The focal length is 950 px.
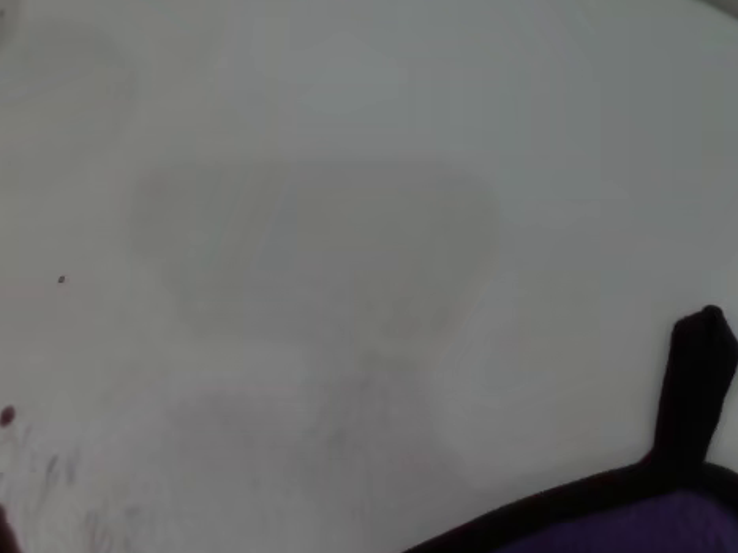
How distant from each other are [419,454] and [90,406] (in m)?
0.09

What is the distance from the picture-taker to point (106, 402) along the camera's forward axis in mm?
279

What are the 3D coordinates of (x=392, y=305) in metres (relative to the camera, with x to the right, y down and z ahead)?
(0.007, 0.009, 0.291)

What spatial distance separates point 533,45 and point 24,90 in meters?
0.18

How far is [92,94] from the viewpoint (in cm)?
33.4

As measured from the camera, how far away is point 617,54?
0.35 m

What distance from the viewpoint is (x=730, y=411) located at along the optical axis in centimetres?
27.6

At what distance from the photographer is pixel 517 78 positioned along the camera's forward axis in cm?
33.9

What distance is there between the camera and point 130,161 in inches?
12.55

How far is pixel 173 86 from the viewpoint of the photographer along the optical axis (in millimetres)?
336

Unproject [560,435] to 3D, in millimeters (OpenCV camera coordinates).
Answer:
(55, 45, 273)

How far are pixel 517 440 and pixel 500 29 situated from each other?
0.523ft

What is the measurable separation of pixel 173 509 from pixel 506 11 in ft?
0.70

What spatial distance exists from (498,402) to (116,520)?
110mm

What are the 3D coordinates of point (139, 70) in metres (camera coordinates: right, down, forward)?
(-0.080, -0.073, 0.340)

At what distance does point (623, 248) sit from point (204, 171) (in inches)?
5.44

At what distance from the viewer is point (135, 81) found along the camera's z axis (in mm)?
337

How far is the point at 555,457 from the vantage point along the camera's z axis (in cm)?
27.0
